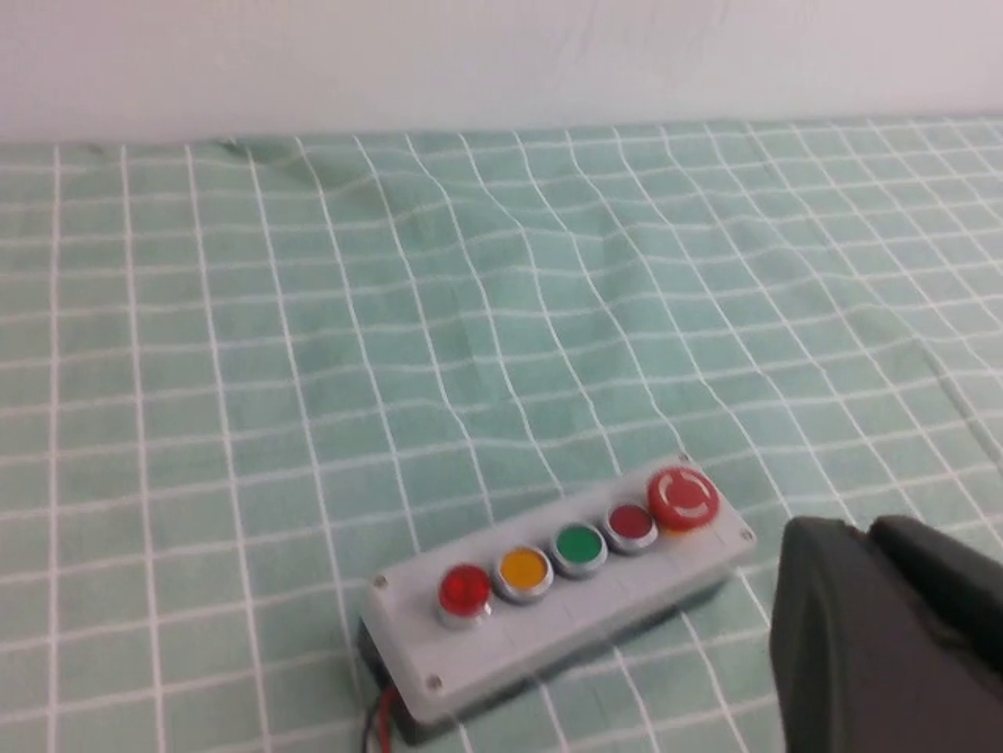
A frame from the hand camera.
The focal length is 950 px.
- In the real world, how wide is the button at (x=684, y=501) (m)? Reply in plain English.
- Best guess: 0.037 metres.
- If I'm looking through this camera, how far away is the button at (x=684, y=501) (m)? Reply in plain English.
- That's 0.487 metres.
